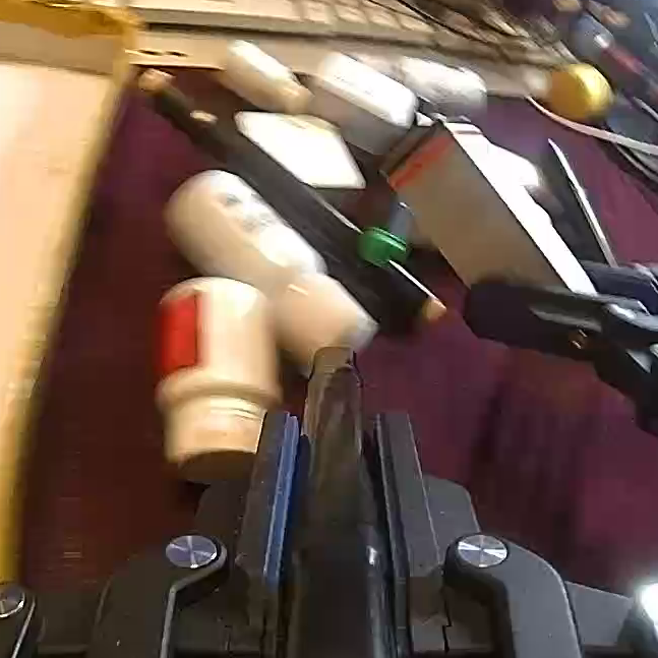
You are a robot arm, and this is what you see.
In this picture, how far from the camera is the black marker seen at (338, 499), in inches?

It's 3.7in away.

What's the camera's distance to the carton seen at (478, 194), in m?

It's 0.172m away.

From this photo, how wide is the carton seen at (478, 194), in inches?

Best guess: 1.3in.

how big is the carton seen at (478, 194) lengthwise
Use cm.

Best guess, 5.3cm.

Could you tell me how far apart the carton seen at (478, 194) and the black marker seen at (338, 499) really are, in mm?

The distance is about 105mm.

